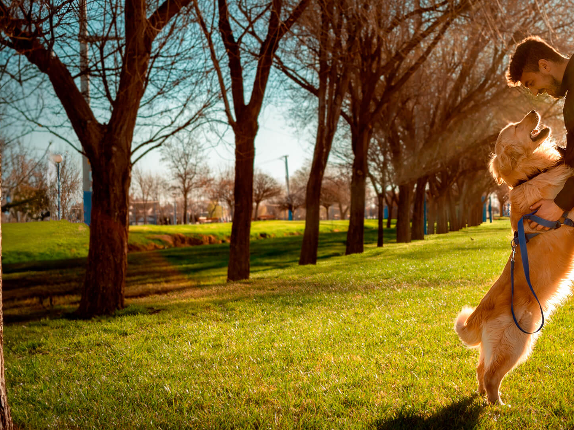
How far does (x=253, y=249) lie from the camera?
2567 centimetres

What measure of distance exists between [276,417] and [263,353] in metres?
1.52

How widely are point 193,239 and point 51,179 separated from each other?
79.5 ft

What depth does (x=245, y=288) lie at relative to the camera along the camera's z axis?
954 cm

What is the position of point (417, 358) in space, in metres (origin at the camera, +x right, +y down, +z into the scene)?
(1.17, 1.28, 4.20)

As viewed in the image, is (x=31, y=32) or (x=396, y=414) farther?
(x=31, y=32)

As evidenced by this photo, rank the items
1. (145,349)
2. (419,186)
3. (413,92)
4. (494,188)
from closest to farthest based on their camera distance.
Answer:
(145,349) → (413,92) → (419,186) → (494,188)

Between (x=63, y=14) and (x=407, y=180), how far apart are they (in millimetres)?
19207

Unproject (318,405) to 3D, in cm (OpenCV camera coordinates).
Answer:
(22, 133, 330)

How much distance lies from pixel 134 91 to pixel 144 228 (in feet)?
90.2

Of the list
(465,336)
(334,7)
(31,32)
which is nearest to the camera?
(465,336)

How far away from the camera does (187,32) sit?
837cm

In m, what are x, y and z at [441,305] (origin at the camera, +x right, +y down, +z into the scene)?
(2.14, 1.25, 6.48)

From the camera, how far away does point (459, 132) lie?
21.0 metres

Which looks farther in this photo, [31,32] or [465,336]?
[31,32]

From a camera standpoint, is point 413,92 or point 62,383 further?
point 413,92

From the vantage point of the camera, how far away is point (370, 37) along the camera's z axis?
14760 millimetres

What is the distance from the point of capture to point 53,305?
9.79m

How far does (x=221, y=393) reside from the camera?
364 cm

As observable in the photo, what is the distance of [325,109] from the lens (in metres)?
14.6

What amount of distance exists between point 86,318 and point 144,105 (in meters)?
4.13

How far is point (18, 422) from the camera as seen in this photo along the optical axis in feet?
10.9

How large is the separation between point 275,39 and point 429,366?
8.36 m
